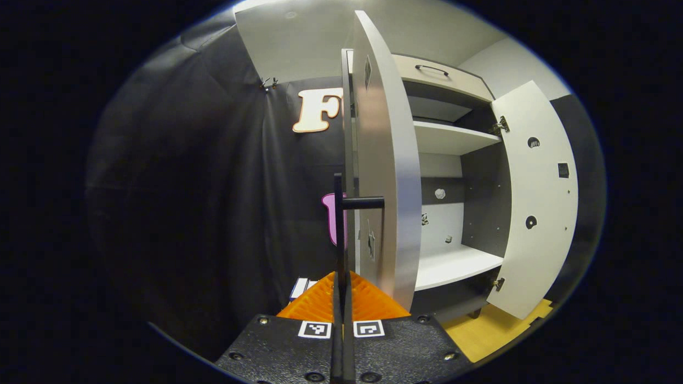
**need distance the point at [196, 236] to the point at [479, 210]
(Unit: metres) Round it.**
Around 0.95 m, point to point.

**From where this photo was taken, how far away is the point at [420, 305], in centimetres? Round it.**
Around 45 cm.

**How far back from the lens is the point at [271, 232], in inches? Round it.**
27 in, roughly.

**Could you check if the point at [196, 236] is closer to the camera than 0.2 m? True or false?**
false

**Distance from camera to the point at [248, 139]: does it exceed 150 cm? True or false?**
false

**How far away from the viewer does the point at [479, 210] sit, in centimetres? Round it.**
Somewhere near 45 cm.

